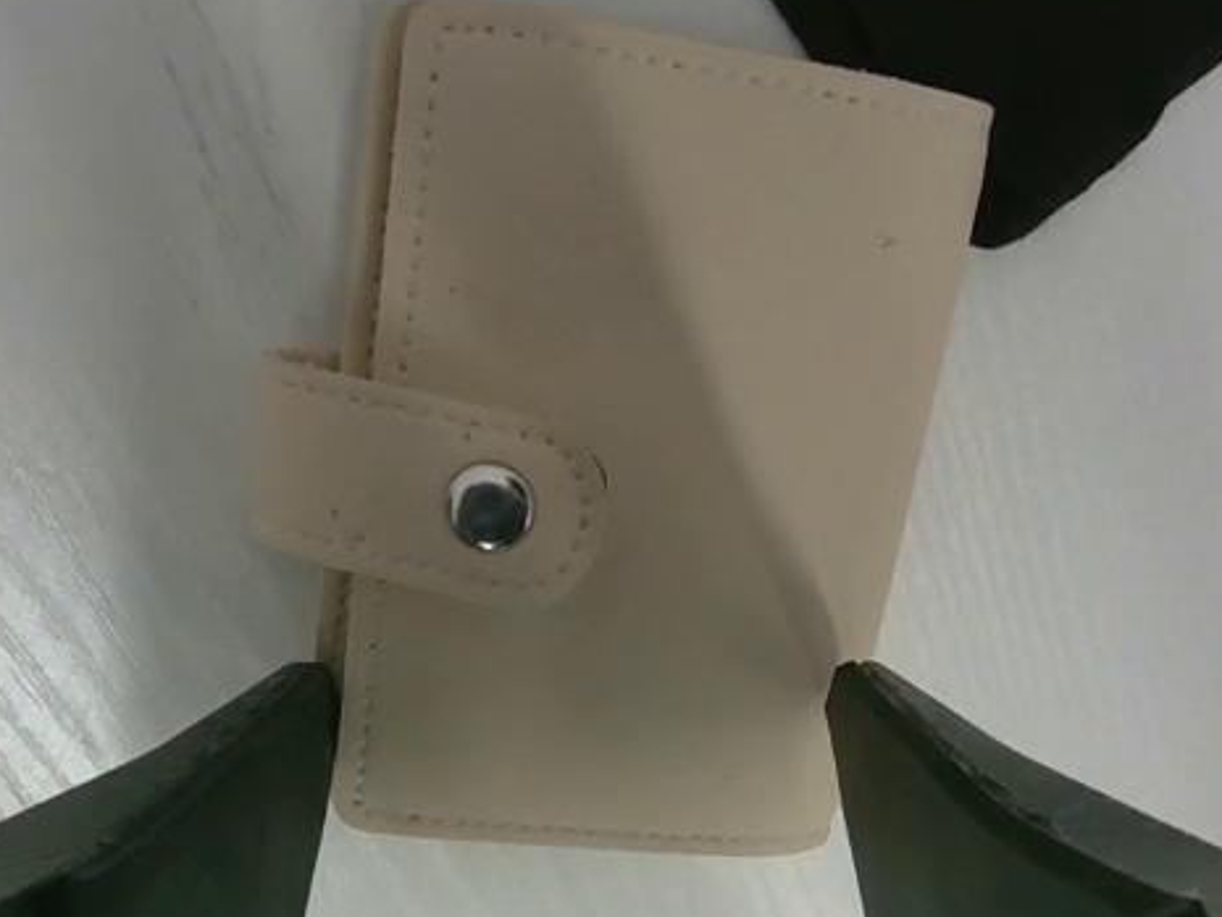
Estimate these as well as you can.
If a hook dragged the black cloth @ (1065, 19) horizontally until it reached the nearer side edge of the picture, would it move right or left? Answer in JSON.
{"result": "right"}

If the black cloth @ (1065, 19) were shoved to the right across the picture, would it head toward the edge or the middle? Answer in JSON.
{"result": "the edge"}

